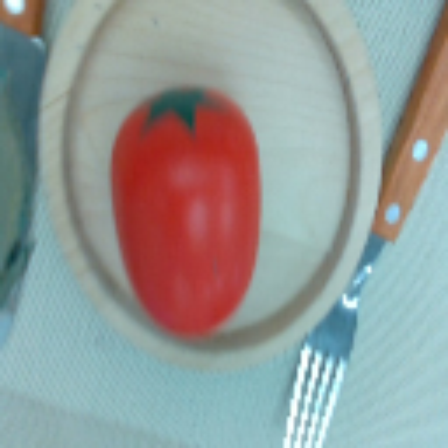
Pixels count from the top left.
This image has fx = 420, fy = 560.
Q1. Can you estimate how wide the tomato at column 183, row 208 actually is? Reply in plain English.
A1. Around 0.05 metres across.

Q2. distance from camera to the tomato at column 183, row 208? Reply in plain English.
A2. I'd estimate 0.15 metres.

Q3. At what distance from the camera does the orange handle at column 411, row 148 appear? Reply in plain English.
A3. About 0.19 metres.

